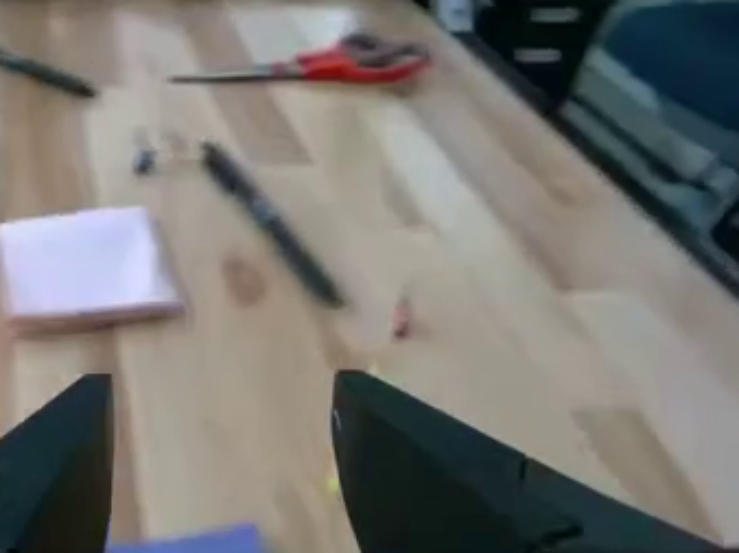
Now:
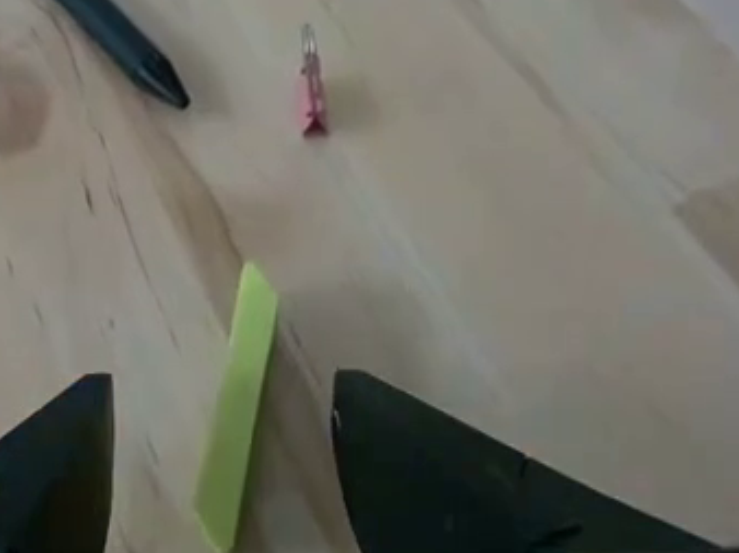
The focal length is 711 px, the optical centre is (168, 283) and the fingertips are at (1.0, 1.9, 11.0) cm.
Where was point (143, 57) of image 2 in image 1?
[318, 281]
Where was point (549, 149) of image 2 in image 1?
[516, 373]
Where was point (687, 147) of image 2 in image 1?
[582, 390]
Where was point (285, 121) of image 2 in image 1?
[385, 327]
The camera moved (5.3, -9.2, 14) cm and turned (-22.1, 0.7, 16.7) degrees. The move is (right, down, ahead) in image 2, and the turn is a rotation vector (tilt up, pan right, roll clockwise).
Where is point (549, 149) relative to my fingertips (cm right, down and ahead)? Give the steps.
Same point in image 1: (516, 373)
Lens distortion: small
Corrected for the turn = (516, 373) rotated by (22.1, -0.7, -16.7) degrees = (494, -12)
Disparity in y = -12 - 149 = -161 px
Pixels from centre = -12 - 283 = -295 px
Depth = (focal length * move down - pixels from centre * move ahead) / disparity = (711 * (-9.2) - (-295) * 14) / (-161) = (-6541.2 - (-4130)) / (-161) = -2411.2 / (-161) = 15.0 cm
Right of the camera = (x - centre x) * depth / focal length = (549 - 168) * 15.0 / 711 = 8.0 cm
Down from the camera = (y - centre y) * depth / focal length = (149 - 283) * 15.0 / 711 = -2.8 cm
Offset = (right, down, depth) - fingertips = (8.0, -2.8, 15.0) - (1.0, 1.9, 11.0) = (7.0, -4.7, 4.0) cm
Between the fingers? no
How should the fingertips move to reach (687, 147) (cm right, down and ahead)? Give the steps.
Same point in image 1: (582, 390)
Lens distortion: small
Corrected for the turn = (582, 390) rotated by (22.1, -0.7, -16.7) degrees = (564, -14)
Disparity in y = -14 - 147 = -161 px
Pixels from centre = -14 - 283 = -297 px
Depth = (focal length * move down - pixels from centre * move ahead) / disparity = (711 * (-9.2) - (-297) * 14) / (-161) = (-6541.2 - (-4158)) / (-161) = -2383.2 / (-161) = 14.8 cm
Right of the camera ≈ 11.0 cm
Down from the camera ≈ -2.9 cm
Offset = (right, down, depth) - fingertips = (11.0, -2.9, 14.8) - (1.0, 1.9, 11.0) = (10.0, -4.8, 3.8) cm
Between the fingers? no
